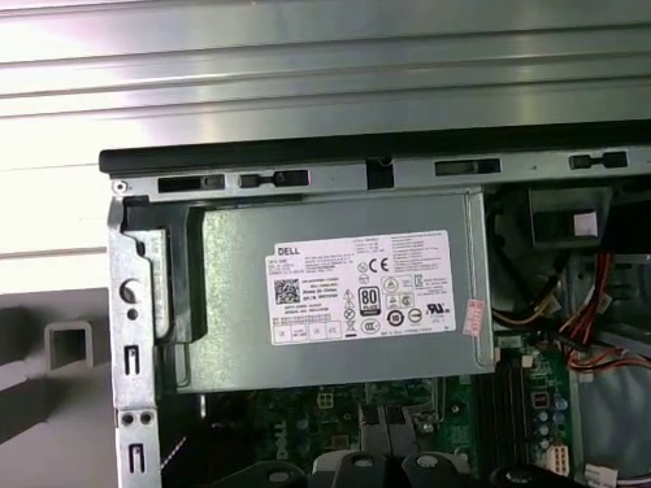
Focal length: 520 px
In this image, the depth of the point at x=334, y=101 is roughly 37.8 cm.
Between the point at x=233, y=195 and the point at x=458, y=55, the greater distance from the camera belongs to the point at x=458, y=55.
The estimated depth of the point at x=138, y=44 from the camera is 38.1 cm.
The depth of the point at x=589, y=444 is 36.2 cm.
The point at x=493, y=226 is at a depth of 36.5 cm.
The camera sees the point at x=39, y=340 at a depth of 37.4 cm.
